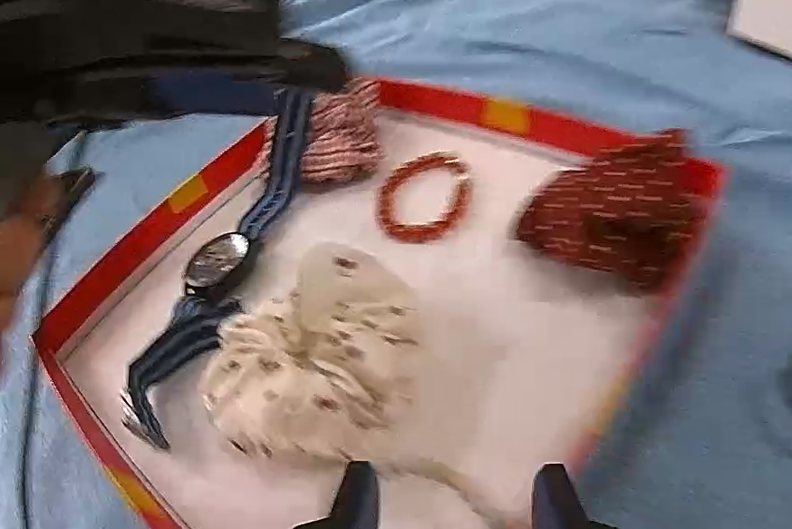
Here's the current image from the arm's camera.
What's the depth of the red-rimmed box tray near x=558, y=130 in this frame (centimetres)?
27.5 centimetres
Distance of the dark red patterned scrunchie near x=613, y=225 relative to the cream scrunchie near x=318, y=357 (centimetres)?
11.2 centimetres
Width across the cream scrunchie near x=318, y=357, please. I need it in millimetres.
80 millimetres
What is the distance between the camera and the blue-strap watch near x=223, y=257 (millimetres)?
258 millimetres
